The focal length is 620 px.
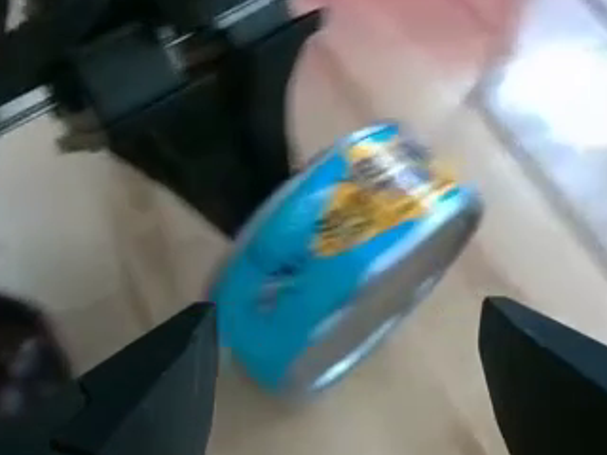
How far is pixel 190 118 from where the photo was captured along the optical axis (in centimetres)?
15.5

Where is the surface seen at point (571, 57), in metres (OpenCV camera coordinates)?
(0.144, -0.091, 0.330)

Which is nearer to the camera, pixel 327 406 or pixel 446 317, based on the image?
pixel 327 406

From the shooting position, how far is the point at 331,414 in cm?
20.4

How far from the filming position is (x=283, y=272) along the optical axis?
150mm

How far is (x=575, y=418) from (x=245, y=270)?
93mm

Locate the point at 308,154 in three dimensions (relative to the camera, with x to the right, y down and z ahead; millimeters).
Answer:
(2, -32, 269)

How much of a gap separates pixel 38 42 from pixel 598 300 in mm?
215

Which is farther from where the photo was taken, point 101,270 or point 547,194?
point 547,194

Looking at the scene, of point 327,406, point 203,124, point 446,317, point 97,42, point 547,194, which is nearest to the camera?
point 97,42

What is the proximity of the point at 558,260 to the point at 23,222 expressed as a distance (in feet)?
0.690

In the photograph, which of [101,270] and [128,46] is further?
[101,270]

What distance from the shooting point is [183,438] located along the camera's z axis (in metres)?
0.085

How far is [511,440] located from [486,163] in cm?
19.8

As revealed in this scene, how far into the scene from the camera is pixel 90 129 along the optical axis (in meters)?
0.149

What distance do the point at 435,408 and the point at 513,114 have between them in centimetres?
15.7

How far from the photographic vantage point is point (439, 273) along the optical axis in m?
0.194

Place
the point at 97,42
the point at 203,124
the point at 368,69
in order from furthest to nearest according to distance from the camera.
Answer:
the point at 368,69 > the point at 203,124 > the point at 97,42

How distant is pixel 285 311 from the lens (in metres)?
0.151

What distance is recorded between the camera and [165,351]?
84 mm

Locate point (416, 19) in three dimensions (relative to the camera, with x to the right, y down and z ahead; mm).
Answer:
(61, -112, 333)

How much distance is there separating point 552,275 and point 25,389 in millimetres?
193

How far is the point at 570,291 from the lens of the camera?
243mm
